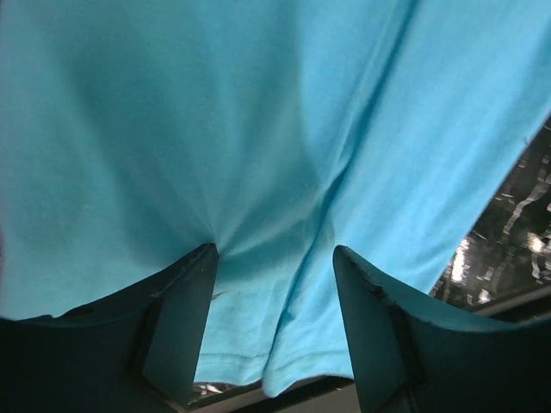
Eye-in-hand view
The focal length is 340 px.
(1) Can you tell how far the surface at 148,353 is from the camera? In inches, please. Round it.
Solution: 3in
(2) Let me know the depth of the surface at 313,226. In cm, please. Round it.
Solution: 16cm
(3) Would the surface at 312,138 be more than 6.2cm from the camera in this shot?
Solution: yes
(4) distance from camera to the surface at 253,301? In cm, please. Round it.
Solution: 17cm
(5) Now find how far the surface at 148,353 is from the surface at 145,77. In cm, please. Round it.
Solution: 8cm
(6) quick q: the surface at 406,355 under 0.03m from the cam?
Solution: no
